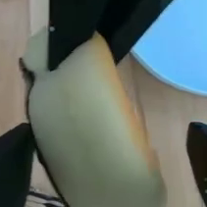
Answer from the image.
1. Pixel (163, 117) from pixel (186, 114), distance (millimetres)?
24 mm
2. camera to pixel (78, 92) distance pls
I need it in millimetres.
94 mm
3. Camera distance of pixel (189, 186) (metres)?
0.287 m
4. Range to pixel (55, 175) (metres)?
0.102 m
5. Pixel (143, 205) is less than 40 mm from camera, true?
no
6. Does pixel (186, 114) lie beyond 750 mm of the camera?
no
